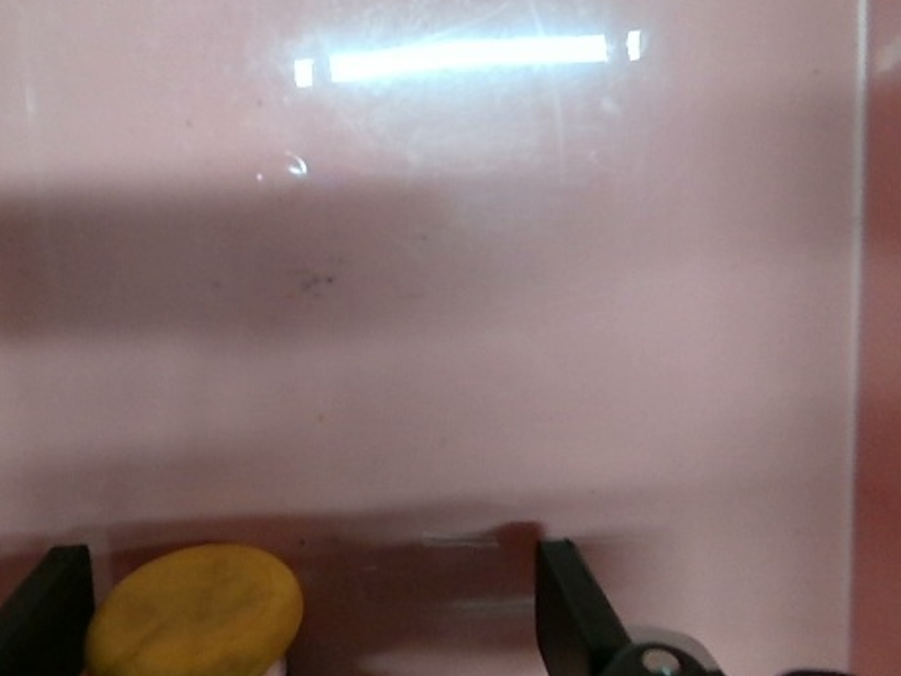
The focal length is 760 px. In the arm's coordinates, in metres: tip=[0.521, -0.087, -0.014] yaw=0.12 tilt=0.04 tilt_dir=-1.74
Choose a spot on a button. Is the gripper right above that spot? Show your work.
Button: pixel (195, 618)
Spot straight below the gripper: (315, 560)
Gap right in the image ≈ -0.018 m
Gap up in the image ≈ 0.006 m, after correcting for the viewing angle (in raw pixels, the point is below the landing spot)
Image right, in the arm's axes = (cos(yaw), sin(yaw)) = (cos(0.12), sin(0.12)) = (0.993, 0.120)
Image up, in the arm's axes = (-sin(yaw), cos(yaw)) = (-0.120, 0.993)
Move = gap right × image right + gap up × image up = -0.018 × (0.993, 0.120) + 0.006 × (-0.120, 0.993) = (-0.019, 0.004) m
Target = tip + move = (0.521, -0.087) + (-0.019, 0.004) = (0.502, -0.083) m
Distance to move = √((-0.019)² + 0.004²) = 0.019 m
Lined up (within 0.02 m)? 0.019 < 0.02, so yes
